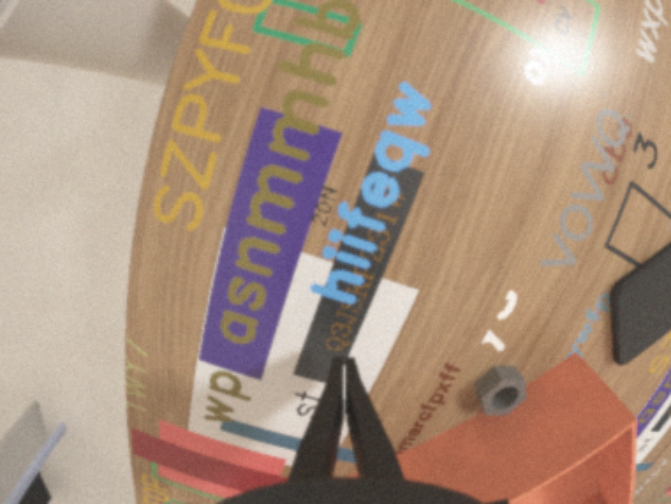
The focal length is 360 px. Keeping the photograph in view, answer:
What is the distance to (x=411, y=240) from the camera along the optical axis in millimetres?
153

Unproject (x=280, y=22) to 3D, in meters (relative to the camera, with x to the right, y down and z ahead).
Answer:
(-0.023, -0.094, 0.123)

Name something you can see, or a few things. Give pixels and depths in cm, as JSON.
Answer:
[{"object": "nut", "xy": [506, 397], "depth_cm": 17.5}, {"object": "phone", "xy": [670, 284], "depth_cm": 15.3}, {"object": "bin", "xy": [534, 457], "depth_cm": 13.8}]

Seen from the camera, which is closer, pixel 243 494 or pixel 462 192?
pixel 243 494

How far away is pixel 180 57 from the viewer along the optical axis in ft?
0.414

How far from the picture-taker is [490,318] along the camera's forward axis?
16.6 cm

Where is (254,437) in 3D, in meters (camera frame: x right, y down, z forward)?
(-0.050, 0.112, 0.191)

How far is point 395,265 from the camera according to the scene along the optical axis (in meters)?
0.156

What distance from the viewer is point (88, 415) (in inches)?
55.83

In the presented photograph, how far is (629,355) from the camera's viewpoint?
0.168 meters

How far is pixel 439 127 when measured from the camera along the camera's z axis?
13.7 centimetres

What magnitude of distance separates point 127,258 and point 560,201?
4.358 ft

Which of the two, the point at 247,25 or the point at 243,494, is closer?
the point at 243,494

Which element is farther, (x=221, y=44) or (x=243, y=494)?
(x=221, y=44)

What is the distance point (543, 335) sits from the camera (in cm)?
17.0

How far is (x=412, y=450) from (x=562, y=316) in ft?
0.394

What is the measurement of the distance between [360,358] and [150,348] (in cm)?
11.3

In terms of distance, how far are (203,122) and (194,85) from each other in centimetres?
1.7
